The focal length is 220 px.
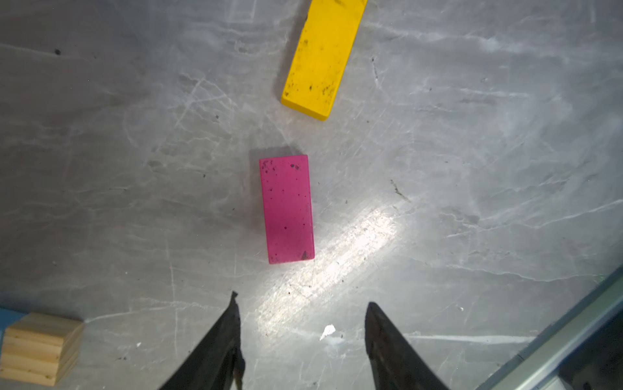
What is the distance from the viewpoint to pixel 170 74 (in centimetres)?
12.9

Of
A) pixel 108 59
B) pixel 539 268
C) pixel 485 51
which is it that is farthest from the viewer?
pixel 539 268

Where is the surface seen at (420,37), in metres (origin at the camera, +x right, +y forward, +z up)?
(0.076, 0.143, 0.095)

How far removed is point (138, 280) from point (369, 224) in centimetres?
15.5

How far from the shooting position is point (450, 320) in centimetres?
16.8

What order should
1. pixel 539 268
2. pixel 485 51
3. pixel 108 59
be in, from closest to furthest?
1. pixel 108 59
2. pixel 485 51
3. pixel 539 268

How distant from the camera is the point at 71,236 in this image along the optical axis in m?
0.13

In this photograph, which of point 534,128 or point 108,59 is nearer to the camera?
point 108,59

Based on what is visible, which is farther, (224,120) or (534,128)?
(534,128)

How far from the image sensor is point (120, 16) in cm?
12.3

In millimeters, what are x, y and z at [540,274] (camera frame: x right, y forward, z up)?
(187, 173, -62)

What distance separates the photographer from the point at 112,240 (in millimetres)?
135

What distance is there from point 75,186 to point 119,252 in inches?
1.75

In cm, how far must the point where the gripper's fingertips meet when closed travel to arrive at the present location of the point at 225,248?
7.3

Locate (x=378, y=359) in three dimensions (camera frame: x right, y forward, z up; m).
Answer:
(0.028, 0.082, -0.059)

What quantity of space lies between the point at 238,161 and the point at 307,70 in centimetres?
6.5

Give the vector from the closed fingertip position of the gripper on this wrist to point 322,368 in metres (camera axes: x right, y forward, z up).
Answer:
(0.013, 0.066, -0.072)

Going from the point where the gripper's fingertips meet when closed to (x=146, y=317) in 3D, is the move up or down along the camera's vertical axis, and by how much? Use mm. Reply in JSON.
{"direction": "down", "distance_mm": 26}

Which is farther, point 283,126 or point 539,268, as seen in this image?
point 539,268

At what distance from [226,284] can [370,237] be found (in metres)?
0.10

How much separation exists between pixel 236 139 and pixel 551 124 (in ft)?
0.74

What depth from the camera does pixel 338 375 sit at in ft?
0.54

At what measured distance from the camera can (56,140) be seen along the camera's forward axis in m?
0.13

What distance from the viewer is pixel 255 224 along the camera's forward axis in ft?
0.47

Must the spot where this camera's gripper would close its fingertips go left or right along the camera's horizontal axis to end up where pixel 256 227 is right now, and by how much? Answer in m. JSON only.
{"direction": "left", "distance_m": 0.033}

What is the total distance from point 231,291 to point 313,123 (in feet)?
0.39

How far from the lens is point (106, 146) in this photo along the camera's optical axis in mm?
129
